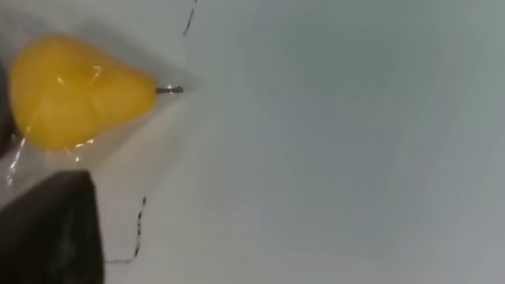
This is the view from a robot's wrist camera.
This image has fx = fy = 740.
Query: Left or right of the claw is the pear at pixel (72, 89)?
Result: Left, that's it.
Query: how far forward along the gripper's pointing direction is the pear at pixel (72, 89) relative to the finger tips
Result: Still 0.322 m.
